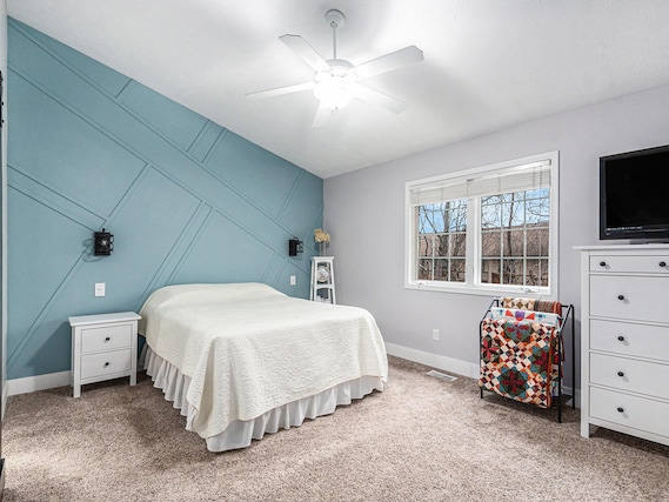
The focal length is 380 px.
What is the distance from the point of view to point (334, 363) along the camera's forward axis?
280 centimetres

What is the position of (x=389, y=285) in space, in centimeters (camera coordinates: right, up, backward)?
(63, -39, -436)

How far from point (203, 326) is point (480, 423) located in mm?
1993

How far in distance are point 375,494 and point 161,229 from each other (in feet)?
10.2

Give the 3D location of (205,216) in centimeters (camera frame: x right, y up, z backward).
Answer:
(-141, 37, -411)

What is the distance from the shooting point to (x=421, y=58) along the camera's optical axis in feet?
6.62

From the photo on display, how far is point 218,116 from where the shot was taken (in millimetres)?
4072

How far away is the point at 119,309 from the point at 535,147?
397cm

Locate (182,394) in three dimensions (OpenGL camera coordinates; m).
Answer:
(-1.09, -1.03, -2.71)

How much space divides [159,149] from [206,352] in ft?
8.12

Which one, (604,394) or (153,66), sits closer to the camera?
(604,394)

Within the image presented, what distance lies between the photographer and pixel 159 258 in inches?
150

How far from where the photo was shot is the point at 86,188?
3.40 metres

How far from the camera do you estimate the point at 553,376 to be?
8.86 feet

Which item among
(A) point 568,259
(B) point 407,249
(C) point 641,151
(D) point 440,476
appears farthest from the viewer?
(B) point 407,249

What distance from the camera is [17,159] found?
10.0 feet

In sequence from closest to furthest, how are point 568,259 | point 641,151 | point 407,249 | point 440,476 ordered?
point 440,476
point 641,151
point 568,259
point 407,249

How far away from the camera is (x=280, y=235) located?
477 cm

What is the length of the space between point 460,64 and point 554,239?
1541 millimetres

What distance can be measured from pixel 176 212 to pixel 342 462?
9.62ft

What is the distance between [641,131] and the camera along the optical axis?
8.52 feet

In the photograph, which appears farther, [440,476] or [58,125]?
[58,125]

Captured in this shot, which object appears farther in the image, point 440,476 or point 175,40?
point 175,40
